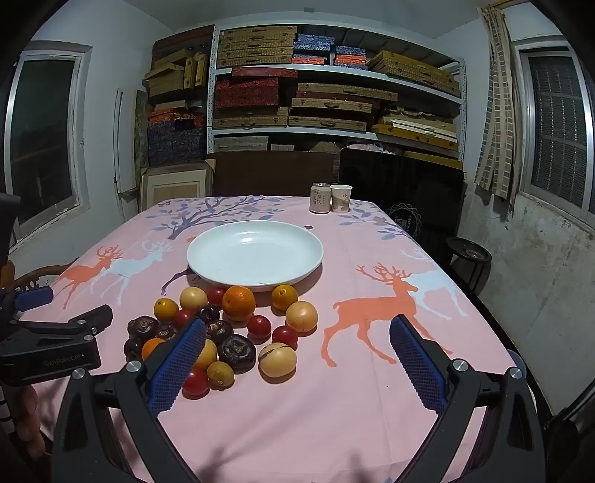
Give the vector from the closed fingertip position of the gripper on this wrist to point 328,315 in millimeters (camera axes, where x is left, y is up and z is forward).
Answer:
(-41, -52, 187)

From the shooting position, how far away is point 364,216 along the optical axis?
0.694m

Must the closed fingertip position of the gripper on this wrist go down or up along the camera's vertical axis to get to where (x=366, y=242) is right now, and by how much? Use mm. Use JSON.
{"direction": "up", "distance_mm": 63}

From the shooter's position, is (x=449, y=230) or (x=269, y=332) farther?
(x=449, y=230)

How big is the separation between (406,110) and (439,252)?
3.876 feet

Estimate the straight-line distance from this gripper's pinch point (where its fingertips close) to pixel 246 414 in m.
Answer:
0.139

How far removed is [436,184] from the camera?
139.7cm

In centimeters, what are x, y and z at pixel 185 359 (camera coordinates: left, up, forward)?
(5.0, -4.6, 8.4)

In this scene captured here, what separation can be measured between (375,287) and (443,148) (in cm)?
162.3

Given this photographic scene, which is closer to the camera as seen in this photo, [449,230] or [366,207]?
[366,207]

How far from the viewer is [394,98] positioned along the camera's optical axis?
1296mm

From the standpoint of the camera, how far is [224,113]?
1.315 m

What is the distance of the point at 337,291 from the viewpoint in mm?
366

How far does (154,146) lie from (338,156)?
1.483 m

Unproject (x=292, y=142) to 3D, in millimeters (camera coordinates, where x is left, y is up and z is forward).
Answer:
(50, 785, 1492)

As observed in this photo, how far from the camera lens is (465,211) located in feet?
4.800

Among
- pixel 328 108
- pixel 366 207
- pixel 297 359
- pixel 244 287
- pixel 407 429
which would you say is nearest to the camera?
pixel 407 429

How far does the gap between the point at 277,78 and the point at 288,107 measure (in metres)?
0.236

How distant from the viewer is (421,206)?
57.74 inches

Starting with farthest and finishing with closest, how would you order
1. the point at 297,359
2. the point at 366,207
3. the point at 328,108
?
the point at 328,108
the point at 366,207
the point at 297,359

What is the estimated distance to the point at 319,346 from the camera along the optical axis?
265mm

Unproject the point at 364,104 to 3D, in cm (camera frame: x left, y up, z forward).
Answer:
(-44.0, 99.4, 124.8)

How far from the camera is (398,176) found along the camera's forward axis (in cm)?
139.1

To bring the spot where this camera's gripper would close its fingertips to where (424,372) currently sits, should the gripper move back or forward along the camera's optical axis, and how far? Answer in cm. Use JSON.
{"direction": "back", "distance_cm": 5.9}

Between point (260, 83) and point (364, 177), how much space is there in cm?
92.6

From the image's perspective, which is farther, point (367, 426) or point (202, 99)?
point (202, 99)

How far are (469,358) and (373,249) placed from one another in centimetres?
32.6
